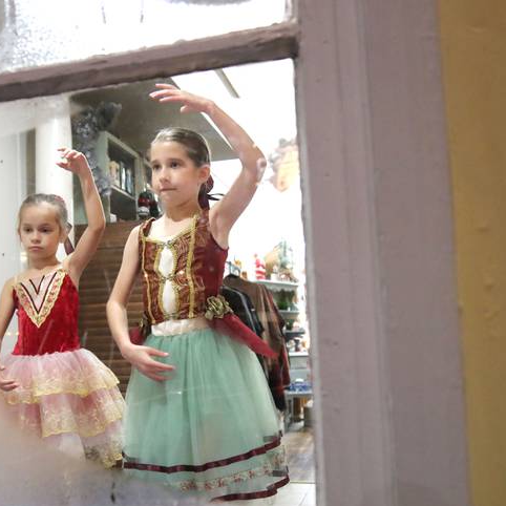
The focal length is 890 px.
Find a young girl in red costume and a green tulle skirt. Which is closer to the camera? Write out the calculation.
Young girl in red costume: pixel (56, 351), depth ~ 274.1 cm
Green tulle skirt: pixel (205, 421), depth ~ 248.1 cm
Depths: 248.1 < 274.1
Closer to the camera: green tulle skirt
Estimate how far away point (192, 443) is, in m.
2.488
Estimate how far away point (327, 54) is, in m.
2.165
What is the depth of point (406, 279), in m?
2.099
